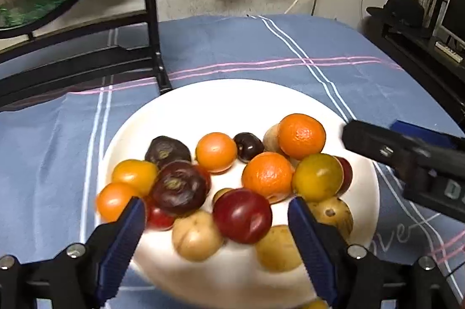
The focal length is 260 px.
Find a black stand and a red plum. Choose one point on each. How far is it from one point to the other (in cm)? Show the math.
Black stand: pixel (47, 68), depth ≈ 30.2 cm
Red plum: pixel (241, 216), depth ≈ 15.8 cm
Gap in the image plane ≈ 29.2 cm
Depth gap = 30.2 - 15.8 = 14.4 cm
Distance = √(gap in the image plane² + depth gap²) = √(29.2² + 14.4²) = 32.6 cm
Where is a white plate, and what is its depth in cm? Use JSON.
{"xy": [215, 102], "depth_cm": 30.1}
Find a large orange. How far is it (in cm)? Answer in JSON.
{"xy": [300, 136], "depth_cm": 20.4}
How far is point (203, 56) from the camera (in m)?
0.394
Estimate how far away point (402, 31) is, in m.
0.790
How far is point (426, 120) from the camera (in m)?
0.293
